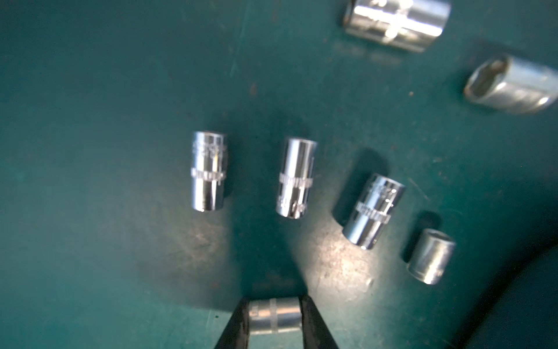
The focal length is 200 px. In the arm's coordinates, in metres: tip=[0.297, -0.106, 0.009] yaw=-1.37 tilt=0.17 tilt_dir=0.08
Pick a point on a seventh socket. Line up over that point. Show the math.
Seventh socket: at (273, 317)
Going straight down, the gripper lands at: (276, 293)
Offset right in the picture ≈ -0.001 m
Offset up in the picture ≈ -0.004 m
Picture right, in the arm's axes = (cos(yaw), sin(yaw)) = (cos(-1.37), sin(-1.37)) = (0.199, -0.980)
Picture up, in the arm's axes = (-sin(yaw), cos(yaw)) = (0.980, 0.199)
Move = offset right * picture right + offset up * picture up = -0.001 * (0.199, -0.980) + (-0.004) * (0.980, 0.199) = (-0.004, 0.000) m
Target = tip + move = (0.297, -0.106) + (-0.004, 0.000) = (0.293, -0.106) m
Distance to move = sqrt((-0.004)^2 + 0.000^2) = 0.004 m
Lined up before the move (within 0.02 m)? 0.004 < 0.02, so yes
